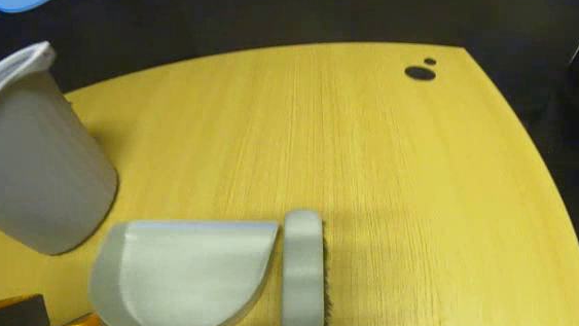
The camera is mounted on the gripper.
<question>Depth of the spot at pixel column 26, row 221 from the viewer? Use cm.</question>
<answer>~28 cm.</answer>
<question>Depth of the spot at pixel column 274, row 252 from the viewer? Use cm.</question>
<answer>~32 cm.</answer>
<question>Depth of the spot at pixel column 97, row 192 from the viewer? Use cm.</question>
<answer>~36 cm.</answer>
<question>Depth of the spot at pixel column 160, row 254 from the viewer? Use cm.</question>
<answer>~33 cm.</answer>
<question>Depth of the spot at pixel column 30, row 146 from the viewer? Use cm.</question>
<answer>~25 cm.</answer>
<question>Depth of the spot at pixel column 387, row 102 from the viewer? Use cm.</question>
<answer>~47 cm.</answer>
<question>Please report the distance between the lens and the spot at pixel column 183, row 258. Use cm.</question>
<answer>~33 cm.</answer>
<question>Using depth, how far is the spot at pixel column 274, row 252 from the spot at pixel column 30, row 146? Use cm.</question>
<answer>~28 cm.</answer>
